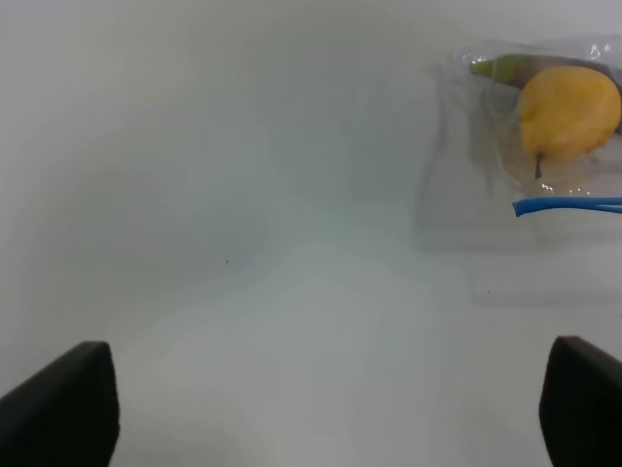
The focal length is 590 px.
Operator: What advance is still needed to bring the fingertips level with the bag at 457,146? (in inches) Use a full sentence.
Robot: The forward distance from the fingertips along the gripper's axis to the bag at 457,146 is 15.4 in.
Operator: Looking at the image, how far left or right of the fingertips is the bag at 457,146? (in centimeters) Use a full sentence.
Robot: Centering the tool tip on the bag at 457,146 calls for a sideways translation of 11.9 cm right.
